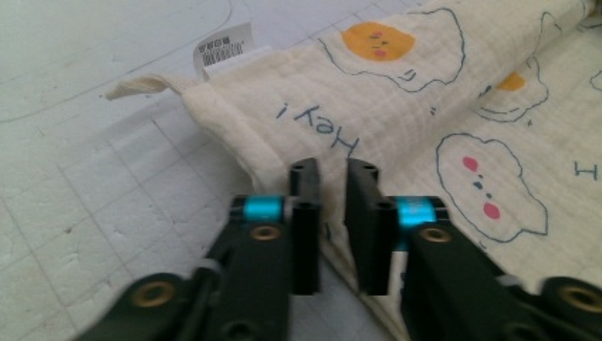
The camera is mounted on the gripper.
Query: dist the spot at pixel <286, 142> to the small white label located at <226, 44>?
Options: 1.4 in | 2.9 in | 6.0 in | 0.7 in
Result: 2.9 in
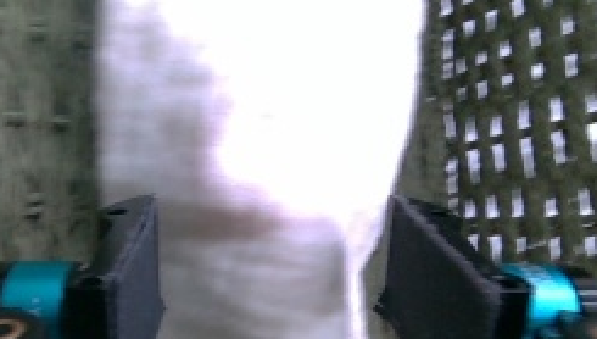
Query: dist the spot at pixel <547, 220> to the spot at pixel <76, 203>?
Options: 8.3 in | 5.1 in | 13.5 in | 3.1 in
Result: 5.1 in
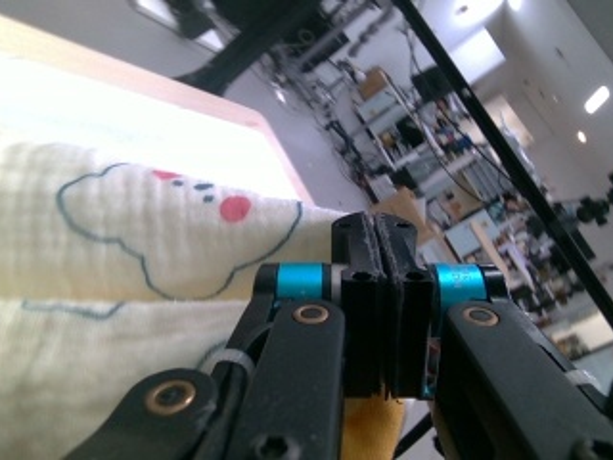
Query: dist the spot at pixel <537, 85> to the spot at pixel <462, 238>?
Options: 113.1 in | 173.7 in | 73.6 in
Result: 73.6 in
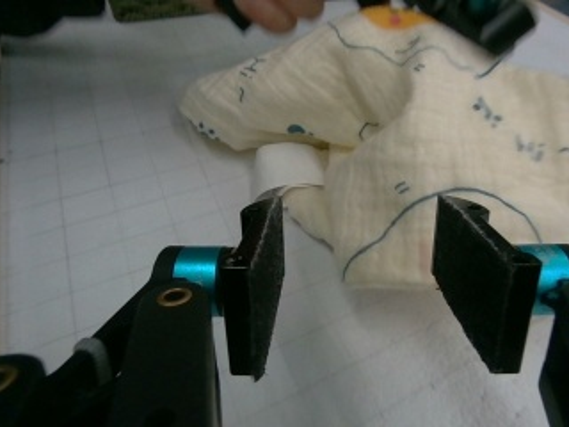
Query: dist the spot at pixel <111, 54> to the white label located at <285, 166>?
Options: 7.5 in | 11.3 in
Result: 7.5 in
